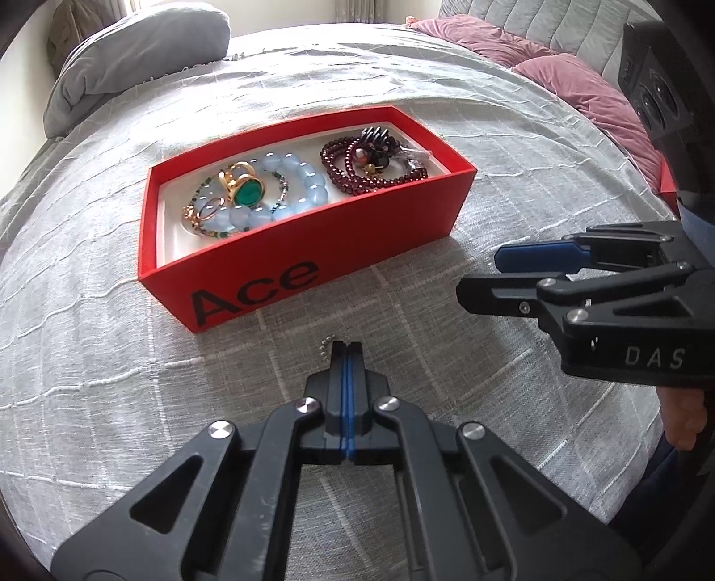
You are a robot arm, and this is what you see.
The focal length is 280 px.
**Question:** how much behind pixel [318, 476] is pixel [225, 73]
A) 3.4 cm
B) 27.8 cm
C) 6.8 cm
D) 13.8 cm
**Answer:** B

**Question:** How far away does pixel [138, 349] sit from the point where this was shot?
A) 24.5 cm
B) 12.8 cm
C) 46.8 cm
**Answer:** B

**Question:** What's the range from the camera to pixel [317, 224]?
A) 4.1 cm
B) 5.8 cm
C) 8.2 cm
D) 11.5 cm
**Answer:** D

